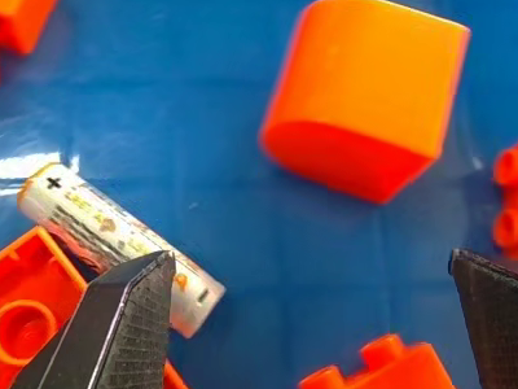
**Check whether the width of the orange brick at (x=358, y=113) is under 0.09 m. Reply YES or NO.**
YES

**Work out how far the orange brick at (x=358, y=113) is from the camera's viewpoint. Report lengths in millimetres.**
About 101 mm

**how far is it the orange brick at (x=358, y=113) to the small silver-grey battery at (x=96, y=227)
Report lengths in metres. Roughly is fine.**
About 0.06 m

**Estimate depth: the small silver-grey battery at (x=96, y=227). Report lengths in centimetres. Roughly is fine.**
About 11 cm

